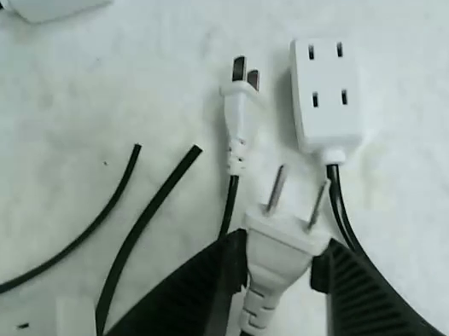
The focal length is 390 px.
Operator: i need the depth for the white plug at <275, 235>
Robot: 12.1 centimeters
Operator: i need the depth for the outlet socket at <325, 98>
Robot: 15.9 centimeters
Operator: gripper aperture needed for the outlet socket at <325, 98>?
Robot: 2.7 centimeters
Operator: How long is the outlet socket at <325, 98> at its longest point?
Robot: 4.7 centimeters
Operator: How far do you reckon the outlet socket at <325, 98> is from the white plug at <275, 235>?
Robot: 6.7 centimeters
